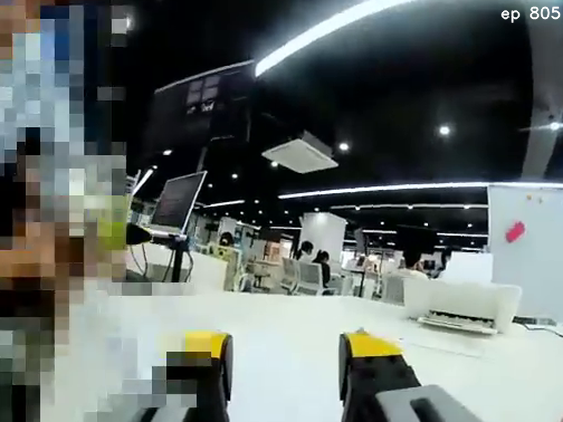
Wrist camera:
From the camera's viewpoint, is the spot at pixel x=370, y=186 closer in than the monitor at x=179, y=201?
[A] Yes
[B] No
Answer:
[B] No
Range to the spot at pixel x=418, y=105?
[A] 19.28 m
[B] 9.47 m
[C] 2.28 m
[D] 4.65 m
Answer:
[C] 2.28 m
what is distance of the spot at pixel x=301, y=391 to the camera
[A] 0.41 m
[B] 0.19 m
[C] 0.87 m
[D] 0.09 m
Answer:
[B] 0.19 m
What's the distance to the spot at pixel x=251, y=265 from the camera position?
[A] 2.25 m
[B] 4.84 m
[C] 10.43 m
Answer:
[B] 4.84 m
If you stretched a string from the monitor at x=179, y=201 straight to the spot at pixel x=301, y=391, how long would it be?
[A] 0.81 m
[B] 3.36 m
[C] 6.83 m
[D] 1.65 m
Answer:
[A] 0.81 m
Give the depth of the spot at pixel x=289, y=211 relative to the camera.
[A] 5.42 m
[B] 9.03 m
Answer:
[A] 5.42 m
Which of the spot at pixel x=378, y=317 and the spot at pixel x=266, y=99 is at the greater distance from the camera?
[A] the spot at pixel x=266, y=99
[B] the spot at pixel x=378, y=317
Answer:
[A] the spot at pixel x=266, y=99
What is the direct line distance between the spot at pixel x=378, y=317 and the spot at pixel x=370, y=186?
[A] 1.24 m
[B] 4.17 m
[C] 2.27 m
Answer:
[B] 4.17 m
